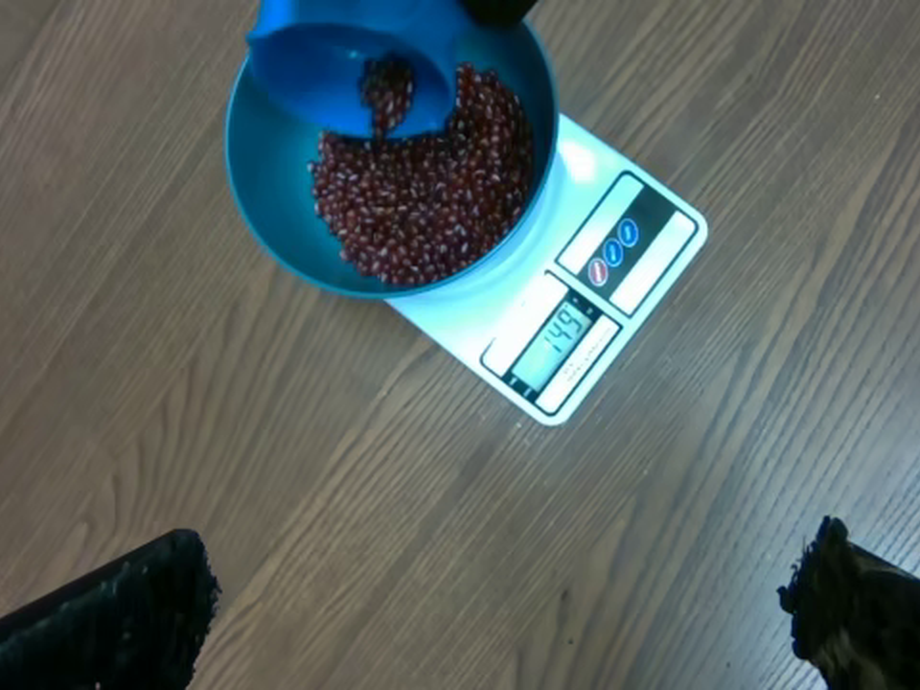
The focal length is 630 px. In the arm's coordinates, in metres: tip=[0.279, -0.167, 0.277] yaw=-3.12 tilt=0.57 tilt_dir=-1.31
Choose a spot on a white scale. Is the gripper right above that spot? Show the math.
White scale: at (537, 319)
Going straight down, the gripper lands at: (587, 446)
Gap right in the image: about -0.027 m
Gap up in the image: about 0.075 m
Image right, in the arm's axes = (cos(yaw), sin(yaw)) = (cos(-3.12), sin(-3.12)) = (-1.000, -0.022)
Image up, in the arm's axes = (-sin(yaw), cos(yaw)) = (0.022, -1.000)
Move = gap right * image right + gap up * image up = -0.027 * (-1.000, -0.022) + 0.075 * (0.022, -1.000) = (0.029, -0.074) m
Goal = tip + move = (0.279, -0.167) + (0.029, -0.074) = (0.308, -0.241) m
Length of the move = sqrt(0.029^2 + (-0.074)^2) = 0.079 m
Lined up (within 0.02 m)? 0.079 >= 0.02, so no
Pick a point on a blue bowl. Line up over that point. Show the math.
Blue bowl: at (269, 137)
Going straight down, the gripper lands at: (587, 446)
Gap right in the image: about -0.165 m
Gap up in the image: about 0.167 m
Image right, in the arm's axes = (cos(yaw), sin(yaw)) = (cos(-3.12), sin(-3.12)) = (-1.000, -0.022)
Image up, in the arm's axes = (-sin(yaw), cos(yaw)) = (0.022, -1.000)
Move = gap right * image right + gap up * image up = -0.165 * (-1.000, -0.022) + 0.167 * (0.022, -1.000) = (0.169, -0.163) m
Goal = tip + move = (0.279, -0.167) + (0.169, -0.163) = (0.448, -0.330) m
Length of the move = sqrt(0.169^2 + (-0.163)^2) = 0.235 m
Already lined up (within 0.02 m)? 0.235 >= 0.02, so no
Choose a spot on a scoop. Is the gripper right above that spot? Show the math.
Scoop: at (315, 39)
Going straight down, the gripper lands at: (587, 446)
Gap right in the image: about -0.105 m
Gap up in the image: about 0.175 m
Image right, in the arm's axes = (cos(yaw), sin(yaw)) = (cos(-3.12), sin(-3.12)) = (-1.000, -0.022)
Image up, in the arm's axes = (-sin(yaw), cos(yaw)) = (0.022, -1.000)
Move = gap right * image right + gap up * image up = -0.105 * (-1.000, -0.022) + 0.175 * (0.022, -1.000) = (0.109, -0.173) m
Goal = tip + move = (0.279, -0.167) + (0.109, -0.173) = (0.388, -0.340) m
Length of the move = sqrt(0.109^2 + (-0.173)^2) = 0.204 m
Lined up (within 0.02 m)? 0.204 >= 0.02, so no
